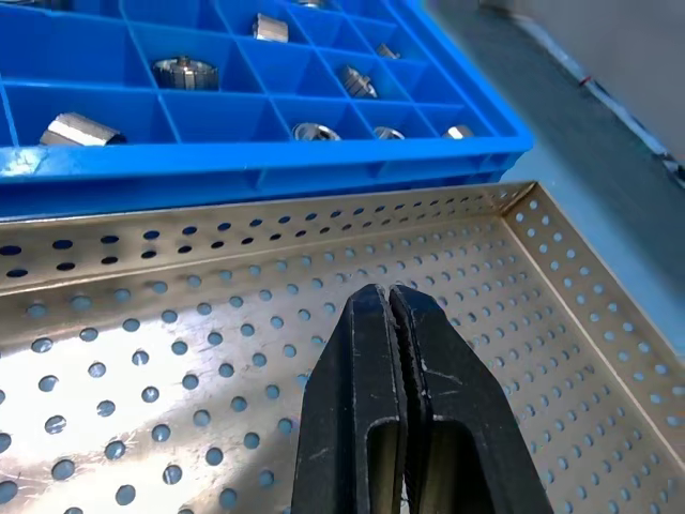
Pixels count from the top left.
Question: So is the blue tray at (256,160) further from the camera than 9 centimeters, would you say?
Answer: yes

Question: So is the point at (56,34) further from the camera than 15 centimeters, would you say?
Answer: yes

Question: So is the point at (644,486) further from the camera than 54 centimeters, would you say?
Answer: no

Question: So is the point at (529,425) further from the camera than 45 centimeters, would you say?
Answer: no

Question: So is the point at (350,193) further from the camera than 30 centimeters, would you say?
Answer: no

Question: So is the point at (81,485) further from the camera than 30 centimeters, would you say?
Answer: no

